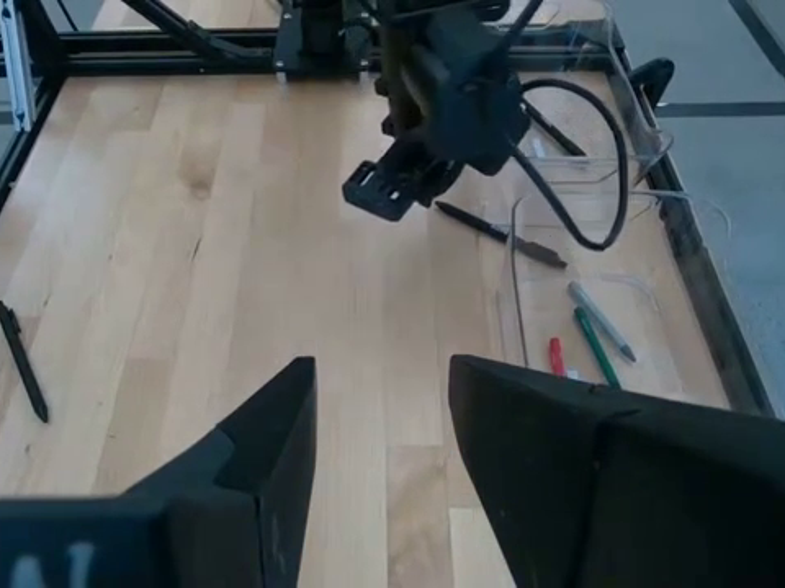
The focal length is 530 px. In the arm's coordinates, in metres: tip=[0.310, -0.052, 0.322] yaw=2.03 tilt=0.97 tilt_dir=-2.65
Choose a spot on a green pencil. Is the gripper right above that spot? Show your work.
Green pencil: at (579, 311)
Spot straight below the gripper: (371, 581)
Gap right in the picture: about 0.200 m
Gap up in the picture: about 0.222 m
Picture right, in the arm's axes = (cos(yaw), sin(yaw)) = (cos(2.03), sin(2.03)) = (-0.443, 0.896)
Picture up, in the arm's axes = (-sin(yaw), cos(yaw)) = (-0.896, -0.443)
Move = gap right * picture right + gap up * picture up = 0.200 * (-0.443, 0.896) + 0.222 * (-0.896, -0.443) = (-0.288, 0.081) m
Goal = tip + move = (0.310, -0.052) + (-0.288, 0.081) = (0.022, 0.029) m
Length of the move = sqrt((-0.288)^2 + 0.081^2) = 0.299 m
Lined up (within 0.02 m)? 0.299 >= 0.02, so no
